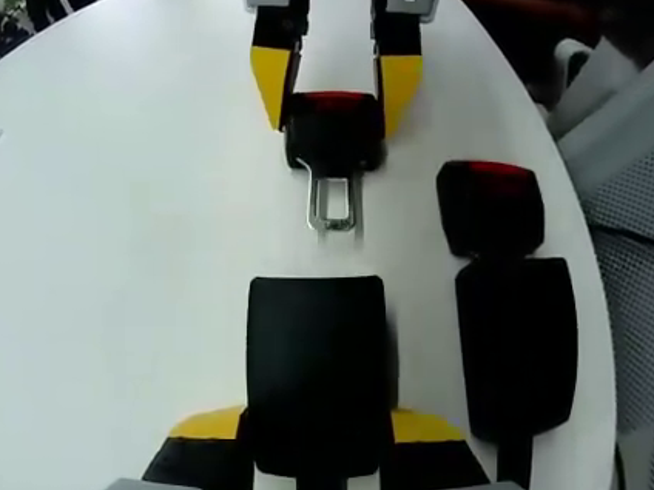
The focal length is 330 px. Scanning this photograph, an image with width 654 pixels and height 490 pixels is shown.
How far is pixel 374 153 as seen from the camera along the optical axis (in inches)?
6.56

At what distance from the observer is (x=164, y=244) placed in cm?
15.5

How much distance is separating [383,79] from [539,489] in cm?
22.0

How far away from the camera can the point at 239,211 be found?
0.163 meters

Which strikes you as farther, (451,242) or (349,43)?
(349,43)

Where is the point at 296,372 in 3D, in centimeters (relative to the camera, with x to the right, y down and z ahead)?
(-0.9, 4.1, 10.0)

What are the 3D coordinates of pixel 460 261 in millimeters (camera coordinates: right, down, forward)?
(65, 8, 151)

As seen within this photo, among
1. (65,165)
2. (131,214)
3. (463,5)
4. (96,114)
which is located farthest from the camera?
(463,5)

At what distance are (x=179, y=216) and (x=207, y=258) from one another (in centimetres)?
3.2

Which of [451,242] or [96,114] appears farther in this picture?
[96,114]

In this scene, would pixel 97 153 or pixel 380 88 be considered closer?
pixel 380 88

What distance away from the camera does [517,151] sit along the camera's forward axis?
184 millimetres

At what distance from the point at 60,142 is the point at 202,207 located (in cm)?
17.3

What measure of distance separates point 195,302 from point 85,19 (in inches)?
23.15

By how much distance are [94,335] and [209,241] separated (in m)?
0.081

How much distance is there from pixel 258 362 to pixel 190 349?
0.168ft

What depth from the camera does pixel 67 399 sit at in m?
0.117

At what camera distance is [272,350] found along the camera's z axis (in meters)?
0.102

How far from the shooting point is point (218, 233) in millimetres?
158

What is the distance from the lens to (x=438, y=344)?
0.134m

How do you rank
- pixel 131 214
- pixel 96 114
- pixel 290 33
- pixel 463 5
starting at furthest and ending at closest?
pixel 463 5 > pixel 96 114 > pixel 131 214 > pixel 290 33

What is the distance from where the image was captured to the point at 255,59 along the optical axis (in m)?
0.144

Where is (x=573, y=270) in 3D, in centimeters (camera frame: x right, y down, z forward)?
(14.1, 1.4, 14.8)
